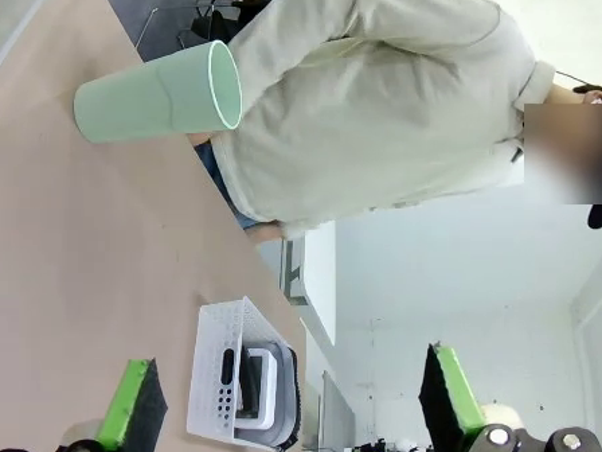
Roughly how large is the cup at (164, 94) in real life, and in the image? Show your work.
Actual size ~ 17.5 cm
Opposite edges: (73, 110), (240, 82)
Size in the image = sqrt((240 - 73)**2 + (110 - 82)**2) = 169 px
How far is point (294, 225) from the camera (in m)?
1.060
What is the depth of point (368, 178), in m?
0.903
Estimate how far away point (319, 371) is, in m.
2.179
